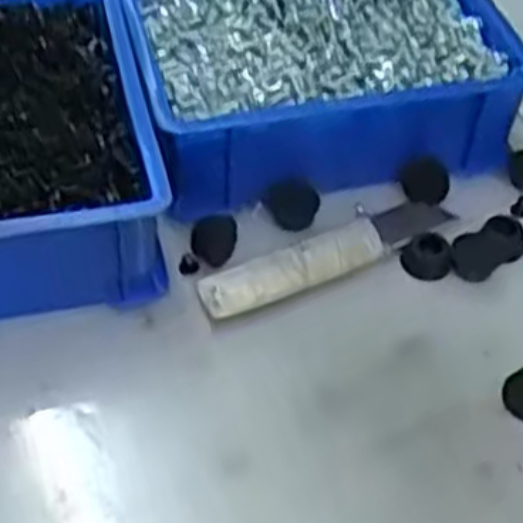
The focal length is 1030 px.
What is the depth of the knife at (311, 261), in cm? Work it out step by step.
Edges: (201, 304), (447, 210)
Real size across the view ~ 12.7 cm
Apparent size = sqrt((447 - 201)**2 + (304 - 210)**2) = 263 px
Distance = focal length * real size / apparent size = 1030 * 12.7 / 263 = 49.7 cm
